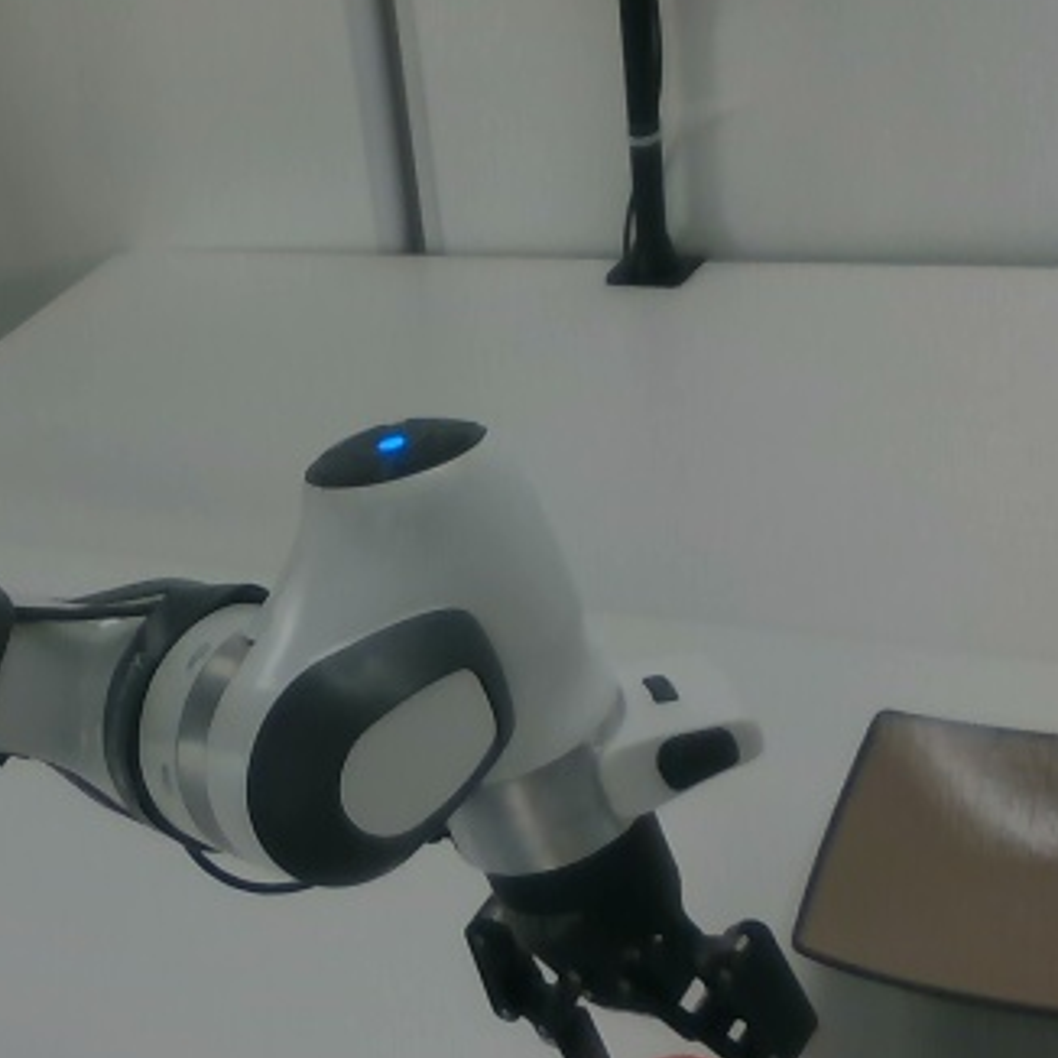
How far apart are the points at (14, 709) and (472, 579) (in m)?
0.177
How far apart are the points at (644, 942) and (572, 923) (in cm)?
3.9
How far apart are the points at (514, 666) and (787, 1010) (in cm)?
20.9
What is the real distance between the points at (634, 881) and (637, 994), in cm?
6.1
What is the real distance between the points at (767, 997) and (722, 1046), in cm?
3.9
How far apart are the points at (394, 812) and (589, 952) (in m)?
0.154
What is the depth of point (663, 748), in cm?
76.1
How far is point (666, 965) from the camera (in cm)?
81.1
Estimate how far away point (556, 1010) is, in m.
0.867
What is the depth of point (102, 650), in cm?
75.7
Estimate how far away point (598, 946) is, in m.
0.795
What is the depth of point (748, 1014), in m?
0.798
